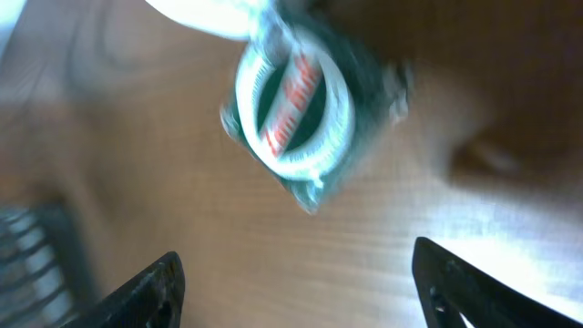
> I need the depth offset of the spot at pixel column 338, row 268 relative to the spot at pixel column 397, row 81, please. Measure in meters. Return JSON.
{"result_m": 0.043}
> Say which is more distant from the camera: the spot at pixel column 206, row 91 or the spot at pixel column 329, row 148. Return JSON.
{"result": "spot at pixel column 206, row 91"}
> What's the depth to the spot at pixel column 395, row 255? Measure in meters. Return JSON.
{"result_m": 0.135}
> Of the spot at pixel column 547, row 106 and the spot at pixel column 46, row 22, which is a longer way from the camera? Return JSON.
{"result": "spot at pixel column 46, row 22"}
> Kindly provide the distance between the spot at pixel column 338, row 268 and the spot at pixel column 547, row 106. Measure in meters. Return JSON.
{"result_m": 0.113}
